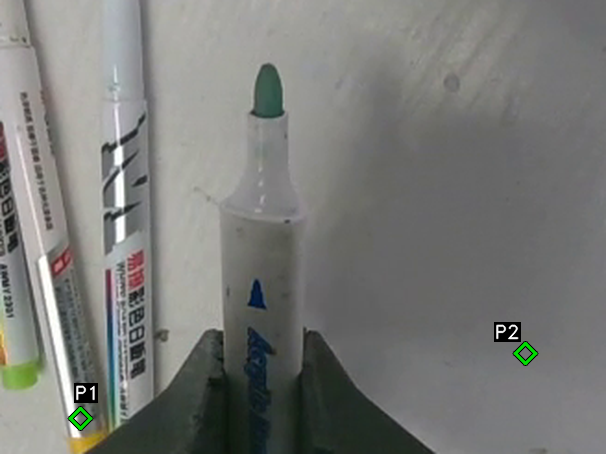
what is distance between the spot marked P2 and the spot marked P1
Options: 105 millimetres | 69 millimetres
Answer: 105 millimetres
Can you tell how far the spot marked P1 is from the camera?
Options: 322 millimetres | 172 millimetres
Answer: 172 millimetres
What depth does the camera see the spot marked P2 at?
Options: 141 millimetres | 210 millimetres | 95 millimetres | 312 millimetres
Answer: 141 millimetres
